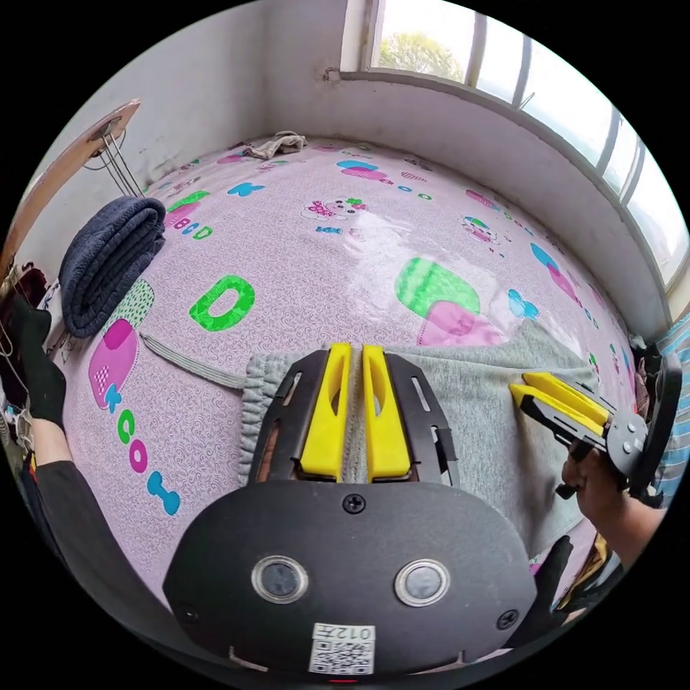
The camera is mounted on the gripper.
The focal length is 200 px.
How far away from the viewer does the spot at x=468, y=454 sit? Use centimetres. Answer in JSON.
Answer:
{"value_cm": 13.6}
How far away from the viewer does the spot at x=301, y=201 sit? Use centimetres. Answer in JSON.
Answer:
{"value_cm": 32.2}
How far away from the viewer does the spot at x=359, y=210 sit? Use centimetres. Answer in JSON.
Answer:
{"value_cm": 31.8}
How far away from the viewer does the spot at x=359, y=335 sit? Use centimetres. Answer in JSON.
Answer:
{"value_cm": 20.1}
